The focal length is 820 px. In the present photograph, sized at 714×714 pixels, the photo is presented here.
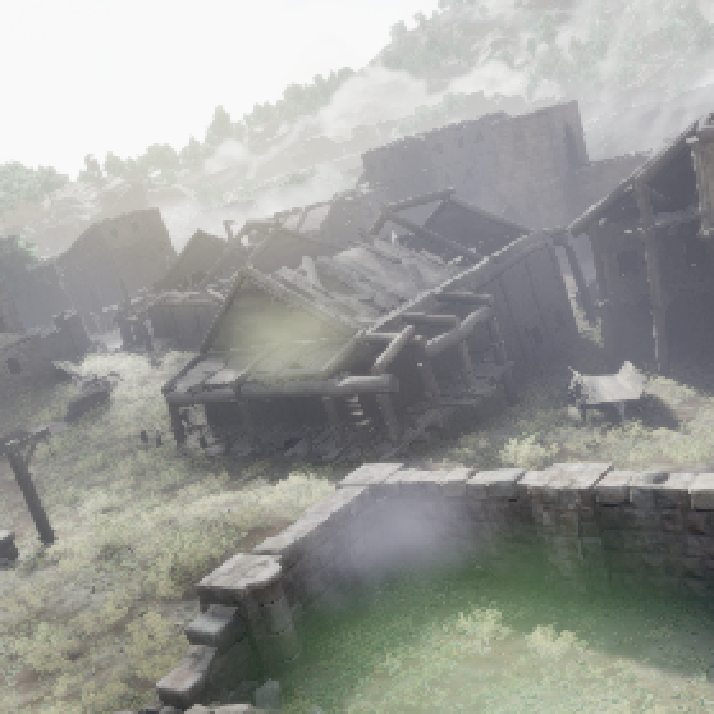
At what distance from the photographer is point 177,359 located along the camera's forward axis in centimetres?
4688

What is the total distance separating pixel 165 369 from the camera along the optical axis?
45.3 meters

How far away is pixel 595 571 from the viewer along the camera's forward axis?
16.0m

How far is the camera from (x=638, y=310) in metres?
34.8

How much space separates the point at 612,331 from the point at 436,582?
18.4 meters

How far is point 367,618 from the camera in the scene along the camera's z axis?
17.0 metres

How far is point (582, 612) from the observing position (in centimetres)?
1581

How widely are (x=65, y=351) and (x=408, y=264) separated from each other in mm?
31451

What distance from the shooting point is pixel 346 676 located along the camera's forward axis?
14733 millimetres

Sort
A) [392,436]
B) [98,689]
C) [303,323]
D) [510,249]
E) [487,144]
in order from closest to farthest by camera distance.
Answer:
[98,689] < [392,436] < [303,323] < [510,249] < [487,144]

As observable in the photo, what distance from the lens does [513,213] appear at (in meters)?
62.2

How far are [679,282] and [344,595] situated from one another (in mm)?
20276

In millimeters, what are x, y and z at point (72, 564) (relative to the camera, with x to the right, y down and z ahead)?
(-7357, 5404, 20558)

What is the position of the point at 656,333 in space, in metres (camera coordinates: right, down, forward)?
(10.75, -0.70, 30.03)

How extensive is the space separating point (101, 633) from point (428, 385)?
13.8 meters

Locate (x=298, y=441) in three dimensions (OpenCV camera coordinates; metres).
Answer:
(-2.23, 3.23, 30.08)

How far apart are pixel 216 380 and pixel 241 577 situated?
1669 cm

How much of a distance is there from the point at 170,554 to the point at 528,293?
2262 cm

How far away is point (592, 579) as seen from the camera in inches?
634

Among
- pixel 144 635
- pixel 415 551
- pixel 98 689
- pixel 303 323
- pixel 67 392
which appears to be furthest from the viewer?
pixel 67 392

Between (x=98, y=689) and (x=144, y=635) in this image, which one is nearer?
(x=98, y=689)

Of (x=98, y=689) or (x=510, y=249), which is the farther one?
(x=510, y=249)

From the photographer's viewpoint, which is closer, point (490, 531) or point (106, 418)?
point (490, 531)
